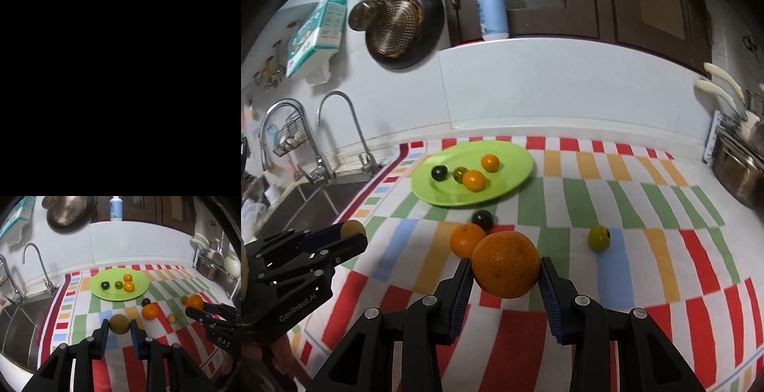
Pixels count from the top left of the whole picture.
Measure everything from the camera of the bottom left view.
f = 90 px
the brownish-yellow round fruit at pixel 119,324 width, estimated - 2.7 cm.
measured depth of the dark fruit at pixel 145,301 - 24.5 cm.
